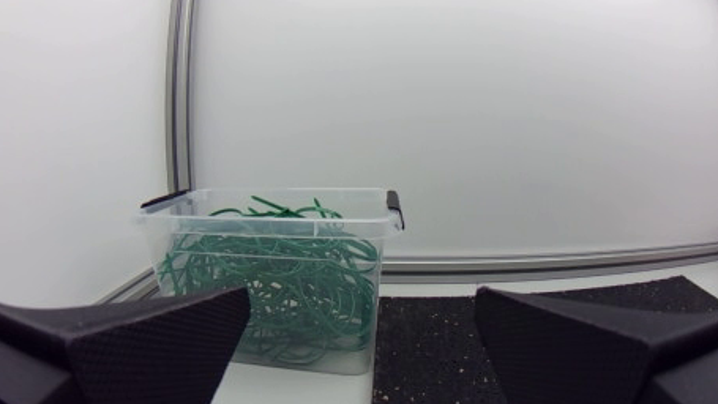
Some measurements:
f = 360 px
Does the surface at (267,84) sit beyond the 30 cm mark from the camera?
Yes.
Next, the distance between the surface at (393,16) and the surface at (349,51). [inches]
4.0 in.
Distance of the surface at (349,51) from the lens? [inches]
23.0 in.
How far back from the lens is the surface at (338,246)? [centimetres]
31.1 cm.
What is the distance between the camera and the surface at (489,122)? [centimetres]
58.9 cm.
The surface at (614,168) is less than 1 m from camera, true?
Yes.
